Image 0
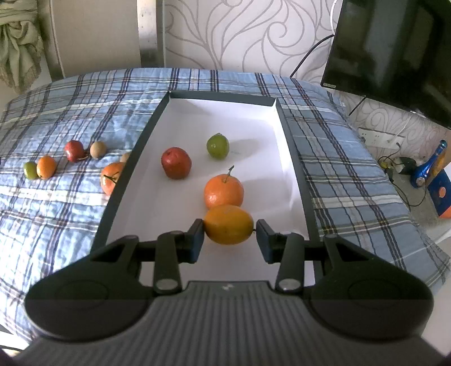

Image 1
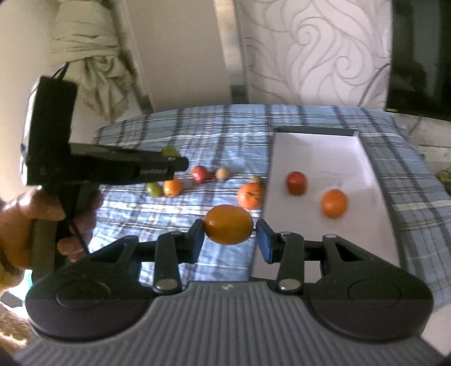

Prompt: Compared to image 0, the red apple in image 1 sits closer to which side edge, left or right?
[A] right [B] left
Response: A

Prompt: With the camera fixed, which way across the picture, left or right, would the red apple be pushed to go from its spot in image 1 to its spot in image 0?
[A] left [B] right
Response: A

